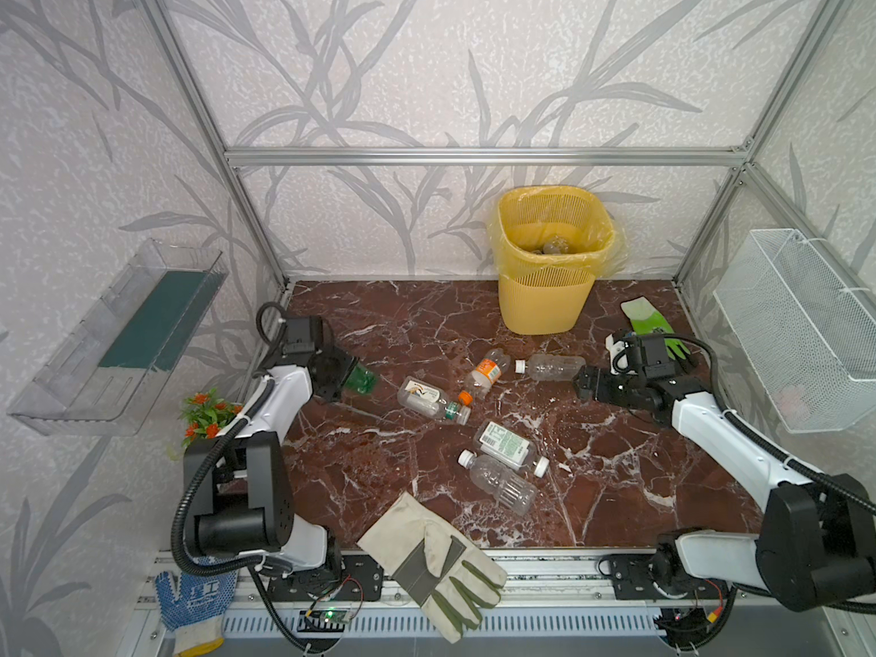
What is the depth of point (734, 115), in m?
0.921
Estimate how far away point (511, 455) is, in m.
0.860
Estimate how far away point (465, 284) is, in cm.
124.0
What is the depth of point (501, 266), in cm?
92.8
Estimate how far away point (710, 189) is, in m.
1.065
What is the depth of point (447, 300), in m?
1.202
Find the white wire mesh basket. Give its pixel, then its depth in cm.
(820, 360), 65.2 cm
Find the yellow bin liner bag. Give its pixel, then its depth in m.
(532, 226), 1.097 m
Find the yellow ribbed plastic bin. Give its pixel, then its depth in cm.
(555, 244), 108.1 cm
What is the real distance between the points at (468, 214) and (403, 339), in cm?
37.6
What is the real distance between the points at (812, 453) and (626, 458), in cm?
34.3
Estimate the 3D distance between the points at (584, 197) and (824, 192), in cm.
45.6
